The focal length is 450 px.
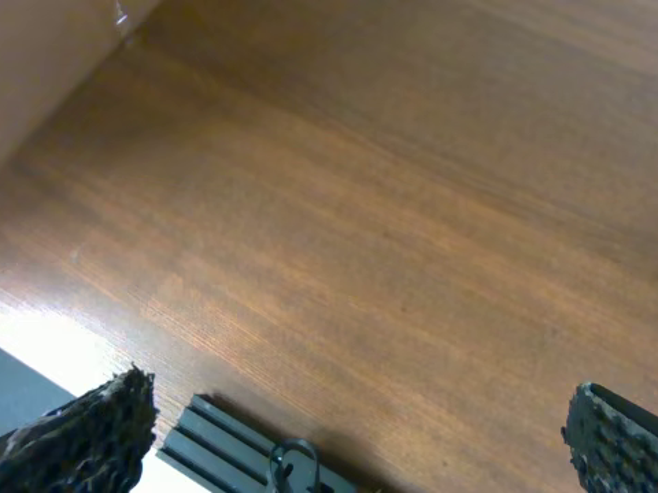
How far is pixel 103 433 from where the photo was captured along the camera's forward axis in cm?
8.1

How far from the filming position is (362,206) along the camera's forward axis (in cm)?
49.6

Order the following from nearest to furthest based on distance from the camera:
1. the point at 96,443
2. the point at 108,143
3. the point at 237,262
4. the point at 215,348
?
1. the point at 96,443
2. the point at 215,348
3. the point at 237,262
4. the point at 108,143

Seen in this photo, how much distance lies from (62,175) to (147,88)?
0.482 feet

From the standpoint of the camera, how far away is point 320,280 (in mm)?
469

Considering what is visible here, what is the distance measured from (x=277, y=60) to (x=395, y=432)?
1.525 feet

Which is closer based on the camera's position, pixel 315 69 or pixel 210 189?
pixel 210 189

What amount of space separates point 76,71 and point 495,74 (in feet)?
1.722

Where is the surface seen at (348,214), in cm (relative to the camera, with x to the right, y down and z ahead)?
(2.3, -3.5, 49.4)

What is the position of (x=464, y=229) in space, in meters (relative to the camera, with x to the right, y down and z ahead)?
(0.148, -0.019, 0.476)

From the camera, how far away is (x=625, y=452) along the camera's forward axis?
0.075 m

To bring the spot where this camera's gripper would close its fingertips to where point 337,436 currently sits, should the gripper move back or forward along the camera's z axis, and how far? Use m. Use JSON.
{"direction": "forward", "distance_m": 0.318}

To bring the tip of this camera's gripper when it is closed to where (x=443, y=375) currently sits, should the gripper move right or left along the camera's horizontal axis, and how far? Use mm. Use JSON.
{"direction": "right", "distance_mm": 104}

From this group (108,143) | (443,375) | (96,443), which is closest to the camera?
(96,443)

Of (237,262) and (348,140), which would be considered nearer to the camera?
(237,262)

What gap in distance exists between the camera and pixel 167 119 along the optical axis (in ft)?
1.834

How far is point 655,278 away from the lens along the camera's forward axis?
1.438ft

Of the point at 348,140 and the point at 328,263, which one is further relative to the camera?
the point at 348,140

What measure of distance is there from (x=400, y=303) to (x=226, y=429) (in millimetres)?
201

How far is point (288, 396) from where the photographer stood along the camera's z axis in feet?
1.410

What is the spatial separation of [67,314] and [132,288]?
6.7 cm

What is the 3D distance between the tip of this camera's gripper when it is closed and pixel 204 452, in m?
0.358

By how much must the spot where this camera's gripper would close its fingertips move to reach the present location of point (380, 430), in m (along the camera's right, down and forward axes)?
(0.041, 0.138, 0.316)

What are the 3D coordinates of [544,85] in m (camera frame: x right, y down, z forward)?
(0.273, -0.204, 0.538)

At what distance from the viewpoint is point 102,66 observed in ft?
1.964

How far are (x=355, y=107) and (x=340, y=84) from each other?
40 mm

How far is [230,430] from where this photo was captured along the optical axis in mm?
409
